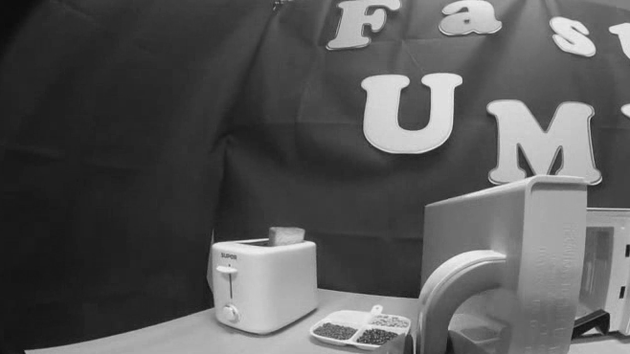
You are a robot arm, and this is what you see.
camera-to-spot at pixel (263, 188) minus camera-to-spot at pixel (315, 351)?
Approximately 587 millimeters
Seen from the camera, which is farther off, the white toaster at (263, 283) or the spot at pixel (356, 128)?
The spot at pixel (356, 128)
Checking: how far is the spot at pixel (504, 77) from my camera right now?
Approximately 800 millimeters
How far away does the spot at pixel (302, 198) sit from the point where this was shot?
Approximately 944 millimeters
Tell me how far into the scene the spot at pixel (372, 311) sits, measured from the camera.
Approximately 541 millimeters
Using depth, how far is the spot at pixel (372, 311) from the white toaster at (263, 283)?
Approximately 223 millimeters
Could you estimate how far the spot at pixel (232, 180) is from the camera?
Approximately 1018 millimeters
